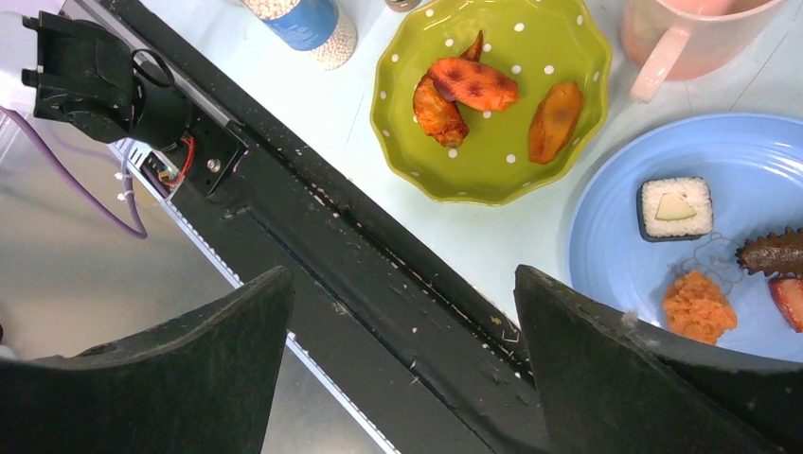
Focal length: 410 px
In this photo, which edge of the pink cup @ (x=681, y=43) faces toward the bead-filled jar @ (x=311, y=24): left or right?
Left
To bring the bead-filled jar @ (x=311, y=24) into the middle of the view after focusing on the pink cup @ (x=681, y=43), should I tell the operator to pan left or right?
Left
To reach the blue plate @ (x=734, y=148) from the image centre, should the gripper move away from or towards the image's left edge?
Away from
If I poke the blue plate @ (x=734, y=148) on its right side, will it slide toward the centre of the photo?
Yes
